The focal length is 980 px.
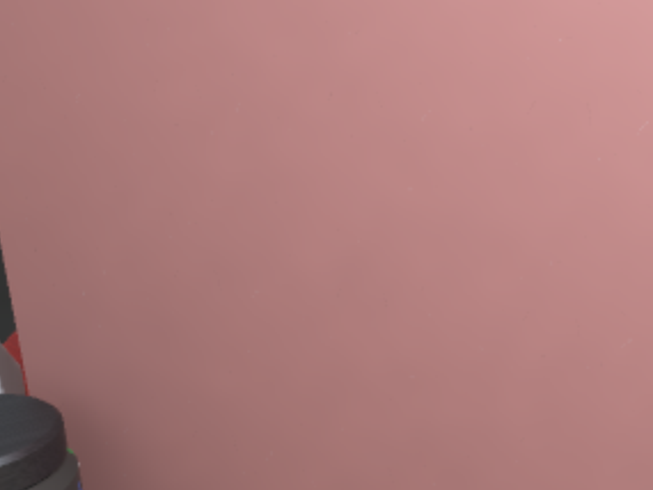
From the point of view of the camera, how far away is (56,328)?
0.36m

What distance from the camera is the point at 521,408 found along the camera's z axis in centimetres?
28.2

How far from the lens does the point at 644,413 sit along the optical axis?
264 mm

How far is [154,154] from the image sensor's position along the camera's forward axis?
12.49 inches

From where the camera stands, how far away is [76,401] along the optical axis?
36.6 cm

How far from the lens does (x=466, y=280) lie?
279 millimetres

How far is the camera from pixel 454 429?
0.29 m

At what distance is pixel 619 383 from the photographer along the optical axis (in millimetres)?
265
